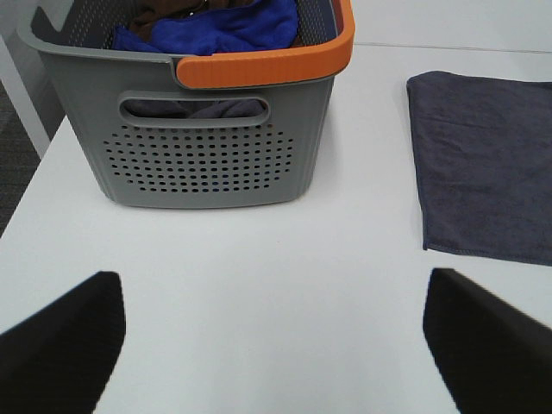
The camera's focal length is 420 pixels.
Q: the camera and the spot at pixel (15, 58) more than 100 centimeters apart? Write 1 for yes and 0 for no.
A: 0
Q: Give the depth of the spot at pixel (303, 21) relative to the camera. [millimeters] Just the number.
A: 563
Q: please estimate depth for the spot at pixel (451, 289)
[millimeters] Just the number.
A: 106
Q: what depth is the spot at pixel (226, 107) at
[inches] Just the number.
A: 14.2
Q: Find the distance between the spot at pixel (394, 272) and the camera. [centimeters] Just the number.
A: 41.8
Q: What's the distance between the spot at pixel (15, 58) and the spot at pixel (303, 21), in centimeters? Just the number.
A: 36.0
